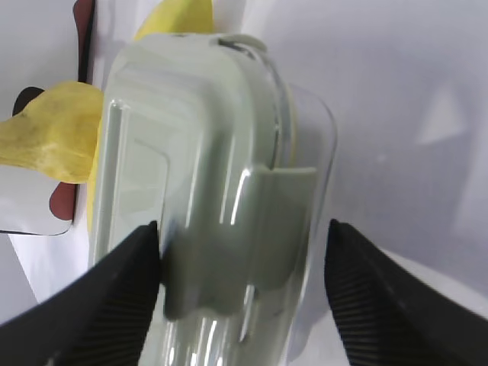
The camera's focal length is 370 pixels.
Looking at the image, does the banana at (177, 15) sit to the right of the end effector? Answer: No
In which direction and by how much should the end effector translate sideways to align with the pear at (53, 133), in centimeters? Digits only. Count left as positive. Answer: +12.0
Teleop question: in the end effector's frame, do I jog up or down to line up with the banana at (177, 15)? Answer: up
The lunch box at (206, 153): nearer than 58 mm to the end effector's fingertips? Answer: Yes
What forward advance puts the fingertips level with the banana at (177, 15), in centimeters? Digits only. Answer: 9.3
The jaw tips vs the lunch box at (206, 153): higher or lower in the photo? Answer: Lower
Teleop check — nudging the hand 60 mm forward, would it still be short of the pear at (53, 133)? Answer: Yes
